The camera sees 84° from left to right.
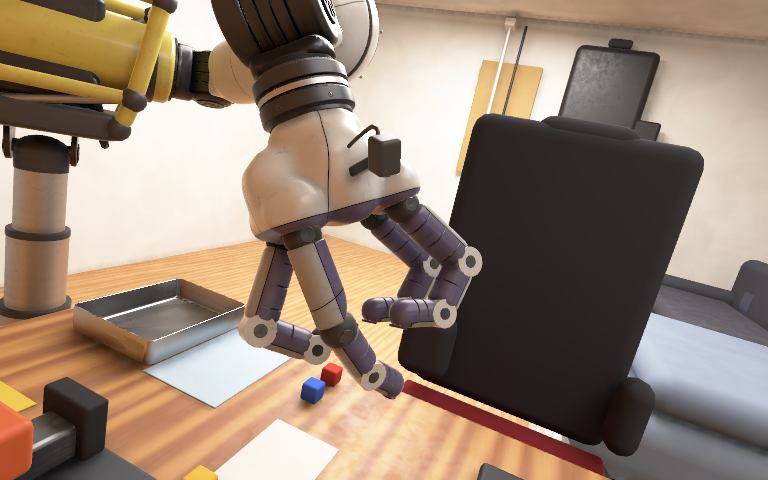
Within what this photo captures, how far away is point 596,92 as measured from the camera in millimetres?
3869

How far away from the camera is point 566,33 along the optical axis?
13.321 ft

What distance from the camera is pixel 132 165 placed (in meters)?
2.844

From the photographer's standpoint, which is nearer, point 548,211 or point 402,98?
point 548,211

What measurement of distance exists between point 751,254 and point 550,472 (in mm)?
4333

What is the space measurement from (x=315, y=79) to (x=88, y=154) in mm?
2844

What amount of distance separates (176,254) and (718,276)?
4.723 meters

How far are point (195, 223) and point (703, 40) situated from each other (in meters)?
4.621

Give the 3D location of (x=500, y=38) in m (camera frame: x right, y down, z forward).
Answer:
(1.176, -2.034, 4.280)

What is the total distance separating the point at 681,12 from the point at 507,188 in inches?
141.55

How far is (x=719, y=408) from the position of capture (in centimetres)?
130.8

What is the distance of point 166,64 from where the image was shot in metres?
1.010

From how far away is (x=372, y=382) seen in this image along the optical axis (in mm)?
359

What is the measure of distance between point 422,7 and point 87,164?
11.744ft

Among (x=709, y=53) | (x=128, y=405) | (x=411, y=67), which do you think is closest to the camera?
(x=128, y=405)

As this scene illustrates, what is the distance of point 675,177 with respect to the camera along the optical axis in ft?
2.776

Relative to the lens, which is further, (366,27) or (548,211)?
(548,211)

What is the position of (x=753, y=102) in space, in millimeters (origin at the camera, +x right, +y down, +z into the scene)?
(3144, -1170, 3607)

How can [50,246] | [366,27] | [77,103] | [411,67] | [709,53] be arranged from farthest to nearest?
[411,67], [709,53], [50,246], [77,103], [366,27]

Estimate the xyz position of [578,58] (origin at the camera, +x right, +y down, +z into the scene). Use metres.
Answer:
(1.788, -1.668, 3.897)

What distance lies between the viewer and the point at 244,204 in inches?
157.66

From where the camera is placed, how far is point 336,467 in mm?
532
